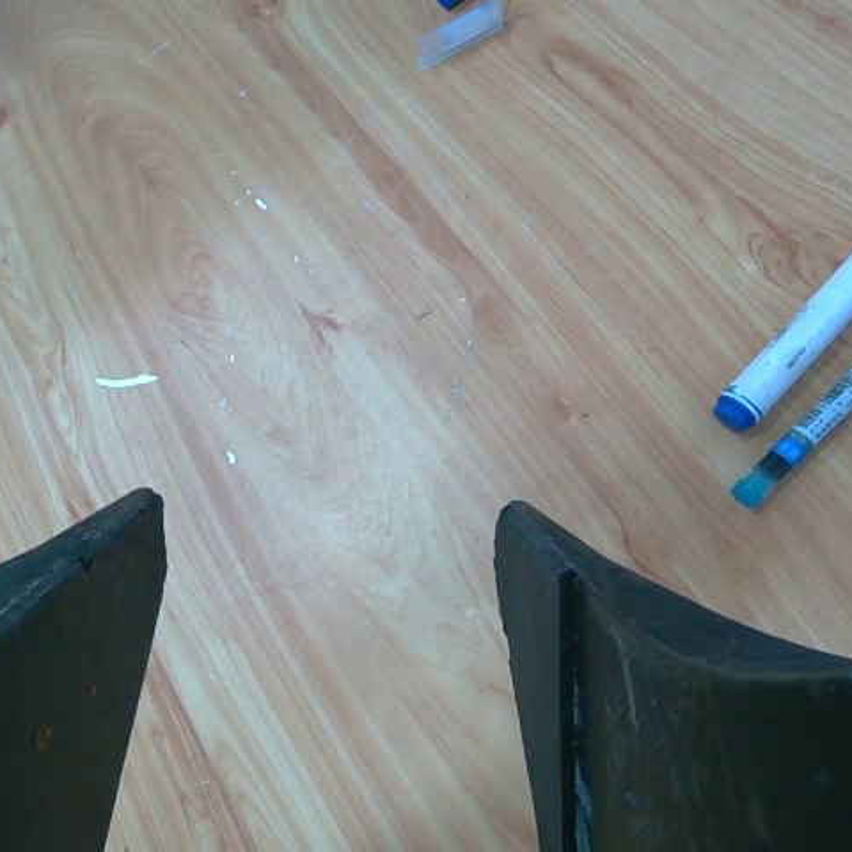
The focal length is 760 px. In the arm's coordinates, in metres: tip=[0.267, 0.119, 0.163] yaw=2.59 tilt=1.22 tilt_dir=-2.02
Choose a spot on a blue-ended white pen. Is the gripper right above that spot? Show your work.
Blue-ended white pen: pixel (744, 403)
Going straight down, the gripper lands at: (450, 593)
Error right in the picture ≈ 0.108 m
Error up in the picture ≈ 0.058 m
Picture right, in the arm's axes = (cos(yaw), sin(yaw)) = (cos(2.59), sin(2.59)) = (-0.852, 0.524)
Picture up, in the arm's axes = (-sin(yaw), cos(yaw)) = (-0.524, -0.852)
Move = error right * picture right + error up * picture up = 0.108 * (-0.852, 0.524) + 0.058 * (-0.524, -0.852) = (-0.122, 0.007) m
Target = tip + move = (0.267, 0.119) + (-0.122, 0.007) = (0.145, 0.126) m
Length of the move = sqrt((-0.122)^2 + 0.007^2) = 0.122 m
Lined up (within 0.02 m)? 0.122 >= 0.02, so no
